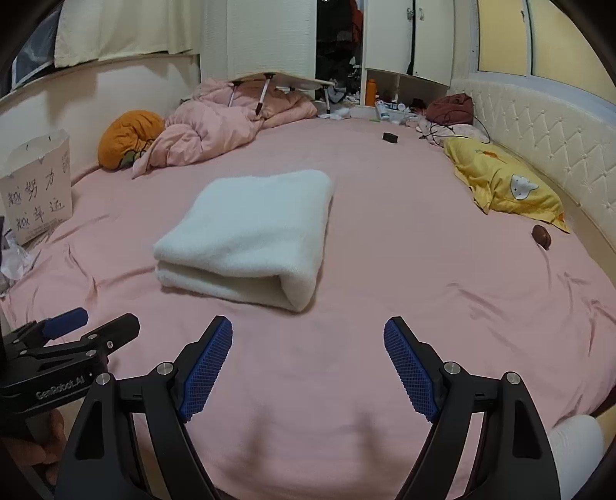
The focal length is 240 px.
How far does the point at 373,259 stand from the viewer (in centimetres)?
34.4

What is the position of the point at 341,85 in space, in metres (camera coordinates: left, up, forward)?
(-0.252, 1.241, 1.357)

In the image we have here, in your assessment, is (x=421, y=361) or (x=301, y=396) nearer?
(x=421, y=361)

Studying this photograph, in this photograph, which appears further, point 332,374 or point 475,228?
point 475,228

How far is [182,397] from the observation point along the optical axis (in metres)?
0.06

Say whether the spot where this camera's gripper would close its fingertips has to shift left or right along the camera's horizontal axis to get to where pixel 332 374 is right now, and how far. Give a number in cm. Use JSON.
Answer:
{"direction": "right", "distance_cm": 2.4}

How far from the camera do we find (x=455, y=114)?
3.133 feet

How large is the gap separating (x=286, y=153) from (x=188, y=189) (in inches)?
13.54

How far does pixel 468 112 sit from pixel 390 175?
0.99 metres

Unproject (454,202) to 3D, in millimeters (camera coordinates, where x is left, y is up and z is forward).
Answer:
(-377, 141, 505)

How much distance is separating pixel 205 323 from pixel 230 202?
0.18 meters

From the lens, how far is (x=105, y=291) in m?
0.27

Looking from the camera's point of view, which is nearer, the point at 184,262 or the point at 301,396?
the point at 301,396

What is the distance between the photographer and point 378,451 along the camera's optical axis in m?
0.15

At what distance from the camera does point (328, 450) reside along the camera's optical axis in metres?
0.15

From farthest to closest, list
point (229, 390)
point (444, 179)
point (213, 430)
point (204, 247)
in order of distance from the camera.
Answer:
point (444, 179), point (204, 247), point (229, 390), point (213, 430)

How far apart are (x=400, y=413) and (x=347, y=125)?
4.282ft

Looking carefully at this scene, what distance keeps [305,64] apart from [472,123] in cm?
117.1

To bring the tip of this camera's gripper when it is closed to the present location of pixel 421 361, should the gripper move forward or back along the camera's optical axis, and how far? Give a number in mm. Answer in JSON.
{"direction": "back", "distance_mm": 52}

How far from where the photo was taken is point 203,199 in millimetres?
349

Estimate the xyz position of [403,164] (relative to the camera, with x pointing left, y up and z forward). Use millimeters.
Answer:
(-318, 305, 687)

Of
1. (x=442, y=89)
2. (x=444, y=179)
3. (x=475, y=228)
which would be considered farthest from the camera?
(x=442, y=89)

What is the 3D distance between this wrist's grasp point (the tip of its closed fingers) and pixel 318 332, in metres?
0.13

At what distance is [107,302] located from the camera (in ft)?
0.84

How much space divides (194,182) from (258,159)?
0.21m

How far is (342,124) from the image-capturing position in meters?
1.19

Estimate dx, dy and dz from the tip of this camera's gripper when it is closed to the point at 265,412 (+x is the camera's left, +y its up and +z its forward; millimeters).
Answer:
(39, -107, 52)
